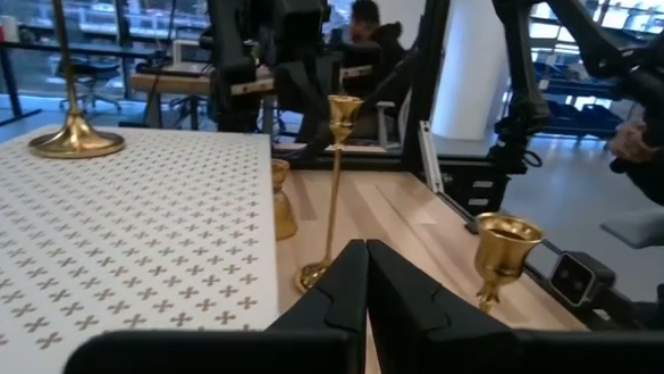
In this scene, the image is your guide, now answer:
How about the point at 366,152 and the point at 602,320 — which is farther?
the point at 366,152

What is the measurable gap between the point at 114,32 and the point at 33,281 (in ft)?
16.76

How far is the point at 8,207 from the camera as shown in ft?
0.72

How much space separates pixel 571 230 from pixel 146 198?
312.5 centimetres

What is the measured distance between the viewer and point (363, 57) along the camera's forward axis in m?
0.45

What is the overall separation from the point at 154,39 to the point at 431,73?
452.0cm

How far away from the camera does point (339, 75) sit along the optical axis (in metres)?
0.45

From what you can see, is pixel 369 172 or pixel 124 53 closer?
pixel 369 172

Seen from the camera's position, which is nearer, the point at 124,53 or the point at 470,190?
the point at 470,190

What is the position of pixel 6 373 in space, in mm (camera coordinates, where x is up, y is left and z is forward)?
(-60, 105, 116)

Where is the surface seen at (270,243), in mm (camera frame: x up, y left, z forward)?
(-32, 34, 204)

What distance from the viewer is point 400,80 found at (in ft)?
2.46

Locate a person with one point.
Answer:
(366, 33)

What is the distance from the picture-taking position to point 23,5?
4032mm

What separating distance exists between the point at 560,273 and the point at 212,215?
0.39 meters

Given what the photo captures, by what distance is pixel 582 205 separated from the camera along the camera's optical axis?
3199 millimetres

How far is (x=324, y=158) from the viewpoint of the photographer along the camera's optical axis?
0.79 meters

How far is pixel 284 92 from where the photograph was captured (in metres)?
0.42
